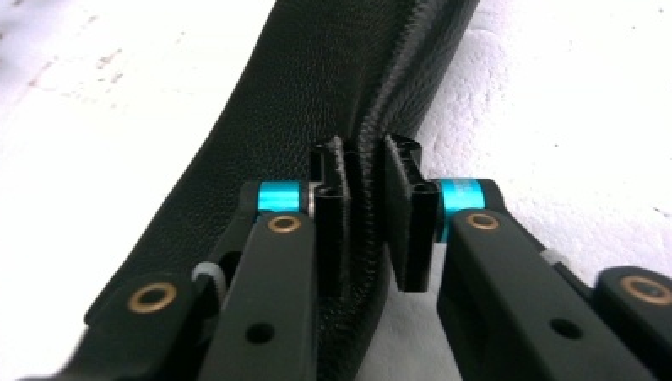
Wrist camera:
Question: What is the distance between the camera and the spot at (178, 58)? Roughly is fine.
Answer: Around 0.22 meters.

Question: How far is it from the spot at (54, 359) over to the point at (313, 78)? Roughly is fine.
Answer: Around 0.15 meters.

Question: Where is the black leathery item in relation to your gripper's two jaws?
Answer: Between the two jaws.

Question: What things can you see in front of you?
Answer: I can see a black leathery item with a seam or fold, a white surface, and my own black gripper fingers with bright blue parts.

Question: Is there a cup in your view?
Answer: No, there is no cup in view.

